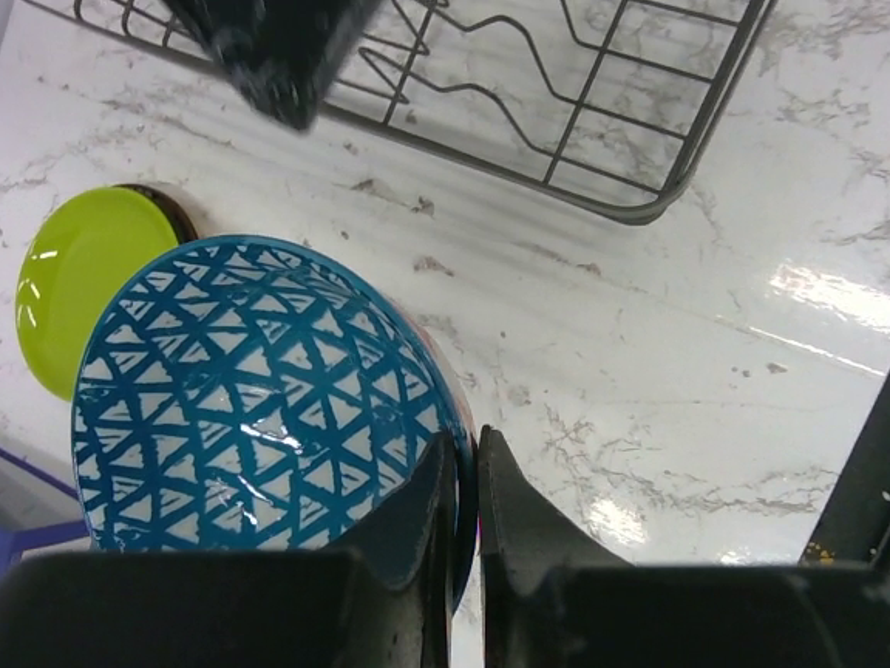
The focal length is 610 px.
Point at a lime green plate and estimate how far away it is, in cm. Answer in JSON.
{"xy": [107, 232], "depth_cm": 42.7}
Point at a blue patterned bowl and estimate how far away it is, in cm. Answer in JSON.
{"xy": [258, 395], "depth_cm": 19.2}
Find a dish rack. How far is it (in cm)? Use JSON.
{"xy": [584, 99], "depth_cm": 34.5}
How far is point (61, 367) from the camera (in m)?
0.427
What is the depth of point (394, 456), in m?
0.186
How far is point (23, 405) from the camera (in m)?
0.493
